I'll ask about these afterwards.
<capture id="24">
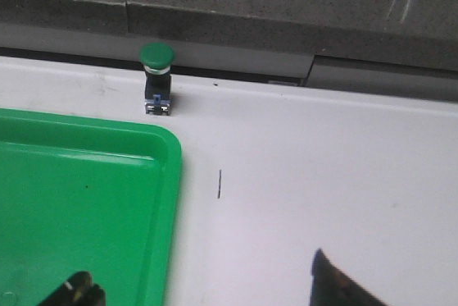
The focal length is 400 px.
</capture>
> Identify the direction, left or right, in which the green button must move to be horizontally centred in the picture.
right
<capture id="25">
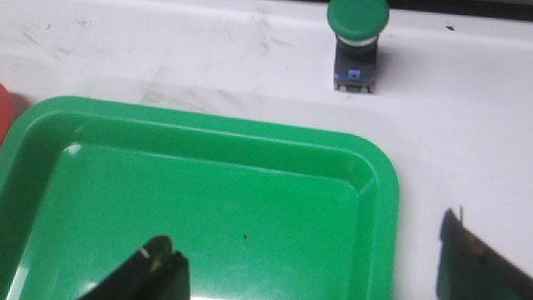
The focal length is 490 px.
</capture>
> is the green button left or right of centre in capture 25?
right
